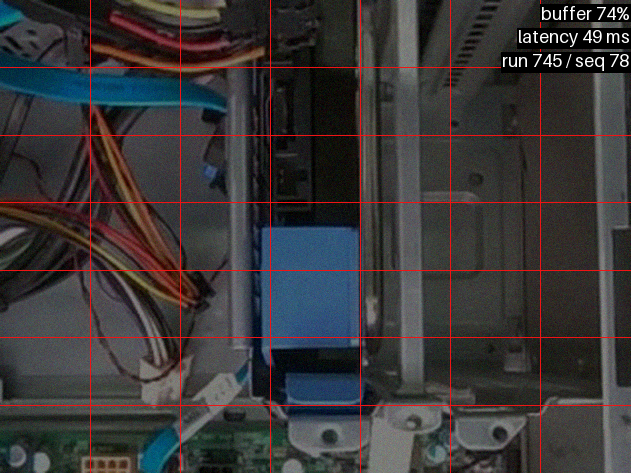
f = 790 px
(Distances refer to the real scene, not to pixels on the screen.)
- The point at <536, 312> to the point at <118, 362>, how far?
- The direct distance between the point at <536, 312> and the point at <118, 362> works out to 168mm.
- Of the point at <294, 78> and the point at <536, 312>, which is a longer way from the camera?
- Of the point at <294, 78> and the point at <536, 312>, the camera is farther from the point at <536, 312>.
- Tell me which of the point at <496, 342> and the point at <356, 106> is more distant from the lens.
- Of the point at <496, 342> and the point at <356, 106>, the one sitting further away is the point at <496, 342>.
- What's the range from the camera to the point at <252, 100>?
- By my estimate, the point at <252, 100> is 188mm from the camera.
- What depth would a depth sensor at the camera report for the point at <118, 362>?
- The image puts the point at <118, 362> at a depth of 318mm.
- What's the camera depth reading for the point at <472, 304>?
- Seen from the camera, the point at <472, 304> lies at a depth of 327mm.
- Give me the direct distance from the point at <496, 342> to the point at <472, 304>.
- distance from the point at <496, 342> to the point at <472, 304> is roughly 18mm
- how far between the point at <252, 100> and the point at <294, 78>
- The distance separating the point at <252, 100> and the point at <294, 78> is roughly 12mm.
